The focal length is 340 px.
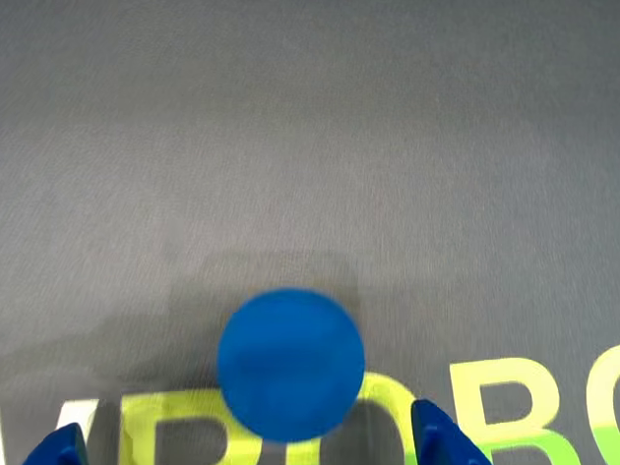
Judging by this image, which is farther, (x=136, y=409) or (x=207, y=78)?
(x=207, y=78)

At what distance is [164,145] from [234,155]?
0.93 inches

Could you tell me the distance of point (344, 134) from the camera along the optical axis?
0.13m

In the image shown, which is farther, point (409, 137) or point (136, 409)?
point (409, 137)

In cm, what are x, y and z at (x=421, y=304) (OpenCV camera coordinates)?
(3.6, 2.3, 11.0)

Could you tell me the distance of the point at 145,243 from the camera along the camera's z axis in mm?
106

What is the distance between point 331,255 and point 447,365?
4.9 cm

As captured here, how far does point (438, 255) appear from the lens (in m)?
0.12

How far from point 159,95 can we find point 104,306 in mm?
75

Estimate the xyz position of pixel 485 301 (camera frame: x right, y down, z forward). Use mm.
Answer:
(58, 23, 113)

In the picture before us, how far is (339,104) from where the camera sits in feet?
0.43

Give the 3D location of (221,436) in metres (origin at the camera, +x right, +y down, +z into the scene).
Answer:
(-0.024, 0.055, 0.091)

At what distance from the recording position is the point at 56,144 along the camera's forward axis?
0.11m

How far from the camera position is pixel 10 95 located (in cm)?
11.7

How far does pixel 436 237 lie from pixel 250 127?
0.251 feet

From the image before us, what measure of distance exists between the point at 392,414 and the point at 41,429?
0.09 meters

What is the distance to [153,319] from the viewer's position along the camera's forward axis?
0.324ft

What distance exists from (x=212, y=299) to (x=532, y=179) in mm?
125

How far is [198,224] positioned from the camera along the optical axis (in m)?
0.11

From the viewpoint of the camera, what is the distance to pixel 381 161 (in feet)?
0.41
